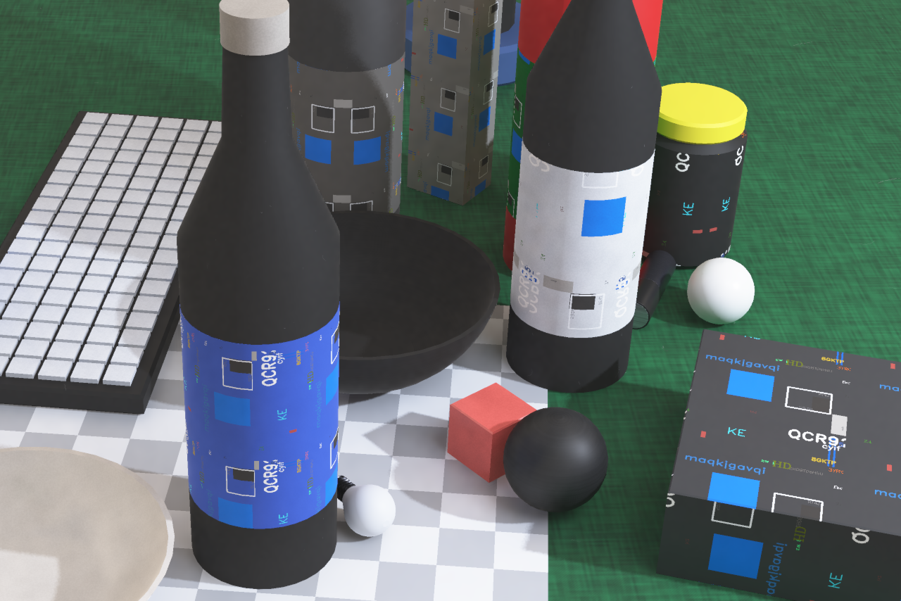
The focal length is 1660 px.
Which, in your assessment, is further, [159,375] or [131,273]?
[131,273]

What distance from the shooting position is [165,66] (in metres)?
1.370

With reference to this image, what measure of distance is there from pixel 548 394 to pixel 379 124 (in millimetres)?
203

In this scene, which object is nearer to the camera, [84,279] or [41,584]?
[41,584]

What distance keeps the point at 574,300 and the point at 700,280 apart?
0.411 feet

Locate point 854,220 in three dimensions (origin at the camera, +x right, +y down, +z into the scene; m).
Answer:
(0.292, -0.058, 1.203)

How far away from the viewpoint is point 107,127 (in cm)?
123.3

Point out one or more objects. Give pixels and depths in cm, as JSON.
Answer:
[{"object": "keyboard", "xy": [99, 262], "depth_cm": 107.2}, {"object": "jar", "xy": [695, 173], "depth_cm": 108.8}]

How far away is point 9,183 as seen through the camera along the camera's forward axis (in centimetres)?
119.3

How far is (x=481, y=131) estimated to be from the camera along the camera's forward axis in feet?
3.873

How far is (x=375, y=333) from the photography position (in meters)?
1.041

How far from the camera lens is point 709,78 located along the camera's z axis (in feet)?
4.590

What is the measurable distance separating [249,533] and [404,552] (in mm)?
91

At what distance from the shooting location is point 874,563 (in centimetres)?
83.3

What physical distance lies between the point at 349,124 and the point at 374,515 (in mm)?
283

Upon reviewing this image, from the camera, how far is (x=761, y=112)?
1347mm

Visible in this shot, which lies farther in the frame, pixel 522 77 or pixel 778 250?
pixel 778 250

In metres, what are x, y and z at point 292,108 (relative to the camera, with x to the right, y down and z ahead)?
(-0.100, -0.122, 1.055)
